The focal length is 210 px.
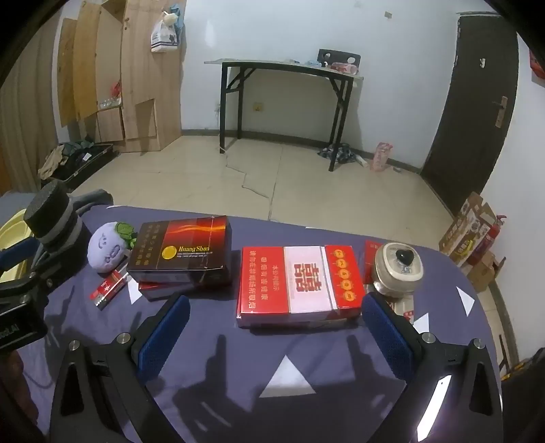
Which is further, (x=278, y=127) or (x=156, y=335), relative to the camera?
(x=278, y=127)

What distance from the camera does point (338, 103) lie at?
1352 millimetres

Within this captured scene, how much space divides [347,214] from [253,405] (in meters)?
1.073

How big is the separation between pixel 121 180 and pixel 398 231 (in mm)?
1785

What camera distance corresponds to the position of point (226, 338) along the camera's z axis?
0.157 meters

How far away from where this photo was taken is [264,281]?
0.504ft

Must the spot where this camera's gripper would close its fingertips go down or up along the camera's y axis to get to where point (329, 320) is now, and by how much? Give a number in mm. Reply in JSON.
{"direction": "down", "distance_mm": 33}

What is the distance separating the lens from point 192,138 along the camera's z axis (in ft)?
5.549

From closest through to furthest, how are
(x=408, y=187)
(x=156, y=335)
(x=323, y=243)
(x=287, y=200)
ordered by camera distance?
1. (x=156, y=335)
2. (x=323, y=243)
3. (x=287, y=200)
4. (x=408, y=187)

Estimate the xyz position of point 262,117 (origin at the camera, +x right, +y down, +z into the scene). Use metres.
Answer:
(-0.077, -0.980, 1.634)

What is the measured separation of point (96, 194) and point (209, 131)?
1.689 metres

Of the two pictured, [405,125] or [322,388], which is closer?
[322,388]

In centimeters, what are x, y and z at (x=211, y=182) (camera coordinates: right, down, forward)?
(-35.5, -29.1, 119.4)

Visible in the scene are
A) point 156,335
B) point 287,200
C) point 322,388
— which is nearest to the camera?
point 156,335

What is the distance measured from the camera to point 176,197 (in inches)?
41.80

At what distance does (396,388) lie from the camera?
122mm

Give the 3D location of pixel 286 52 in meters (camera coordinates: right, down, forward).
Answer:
(0.116, -1.432, 1.238)

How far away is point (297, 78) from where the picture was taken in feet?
4.504

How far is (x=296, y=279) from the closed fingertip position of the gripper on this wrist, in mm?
31

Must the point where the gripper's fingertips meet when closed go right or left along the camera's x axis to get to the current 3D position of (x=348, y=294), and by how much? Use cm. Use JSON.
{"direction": "right", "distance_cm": 5.7}

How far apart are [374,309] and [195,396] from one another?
5.62 inches

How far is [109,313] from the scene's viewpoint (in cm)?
15.9

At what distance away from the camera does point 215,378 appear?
131 millimetres

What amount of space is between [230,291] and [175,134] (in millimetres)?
1907

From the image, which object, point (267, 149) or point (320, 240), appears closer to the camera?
point (320, 240)

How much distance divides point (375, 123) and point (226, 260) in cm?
187.1

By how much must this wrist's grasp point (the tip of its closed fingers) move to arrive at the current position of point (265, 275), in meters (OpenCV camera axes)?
(-0.006, -0.003, 0.028)
